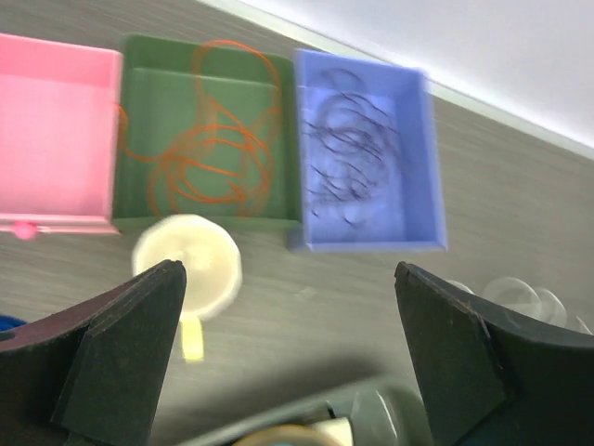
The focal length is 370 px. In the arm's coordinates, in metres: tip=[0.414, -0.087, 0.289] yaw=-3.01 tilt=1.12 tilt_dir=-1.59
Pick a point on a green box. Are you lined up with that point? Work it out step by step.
Green box: at (149, 103)
Spot straight below the gripper: (232, 287)
Gap right in the picture ≈ -0.088 m
Gap up in the picture ≈ 0.210 m
Picture right, in the arm's axes = (cos(yaw), sin(yaw)) = (cos(-3.01), sin(-3.01)) = (-0.991, -0.131)
Picture up, in the arm's axes = (-sin(yaw), cos(yaw)) = (0.131, -0.991)
Move = gap right * picture right + gap up * picture up = -0.088 * (-0.991, -0.131) + 0.210 * (0.131, -0.991) = (0.115, -0.197) m
Target = tip + move = (0.414, -0.087) + (0.115, -0.197) = (0.529, -0.284) m
Length of the move = sqrt(0.115^2 + (-0.197)^2) = 0.228 m
Lined up (within 0.02 m)? 0.228 >= 0.02, so no
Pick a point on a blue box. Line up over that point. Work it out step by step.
Blue box: at (408, 139)
Spot straight below the gripper: (232, 287)
Gap right in the picture ≈ 0.234 m
Gap up in the picture ≈ 0.199 m
Picture right, in the arm's axes = (cos(yaw), sin(yaw)) = (cos(-3.01), sin(-3.01)) = (-0.991, -0.131)
Picture up, in the arm's axes = (-sin(yaw), cos(yaw)) = (0.131, -0.991)
Move = gap right * picture right + gap up * picture up = 0.234 * (-0.991, -0.131) + 0.199 * (0.131, -0.991) = (-0.206, -0.228) m
Target = tip + move = (0.414, -0.087) + (-0.206, -0.228) = (0.208, -0.315) m
Length of the move = sqrt((-0.206)^2 + (-0.228)^2) = 0.307 m
Lined up before the move (within 0.02 m)? 0.307 >= 0.02, so no
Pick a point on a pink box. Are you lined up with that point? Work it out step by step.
Pink box: at (56, 130)
Spot straight below the gripper: (232, 287)
Gap right in the picture ≈ -0.176 m
Gap up in the picture ≈ 0.165 m
Picture right, in the arm's axes = (cos(yaw), sin(yaw)) = (cos(-3.01), sin(-3.01)) = (-0.991, -0.131)
Picture up, in the arm's axes = (-sin(yaw), cos(yaw)) = (0.131, -0.991)
Move = gap right * picture right + gap up * picture up = -0.176 * (-0.991, -0.131) + 0.165 * (0.131, -0.991) = (0.196, -0.140) m
Target = tip + move = (0.414, -0.087) + (0.196, -0.140) = (0.610, -0.227) m
Length of the move = sqrt(0.196^2 + (-0.140)^2) = 0.241 m
Lined up (within 0.02 m)? 0.241 >= 0.02, so no
